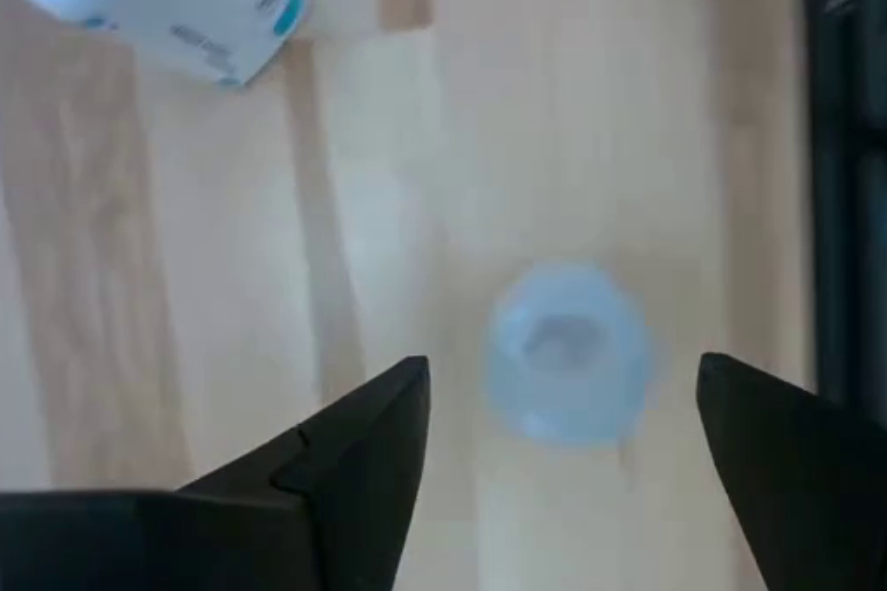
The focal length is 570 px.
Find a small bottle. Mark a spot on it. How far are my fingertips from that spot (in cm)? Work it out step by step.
Where the fingertips would meet: at (563, 382), depth ~ 11.0 cm
Small bottle: at (572, 356), depth ~ 16.1 cm
Ahead = object depth - fingertip depth = 16.1 - 11.0 = 5.1 cm
Right of the fingertips ~ 0.7 cm
Down from the fingertips ~ 0.2 cm
Distance = sqrt(ahead**2 + right**2 + down**2) = sqrt(5.1**2 + 0.7**2 + 0.2**2) = 5.2 cm
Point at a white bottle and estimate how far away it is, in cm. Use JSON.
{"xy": [209, 14], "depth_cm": 12.4}
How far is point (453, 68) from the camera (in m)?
0.156
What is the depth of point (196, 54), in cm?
13.4
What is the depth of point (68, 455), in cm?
17.7
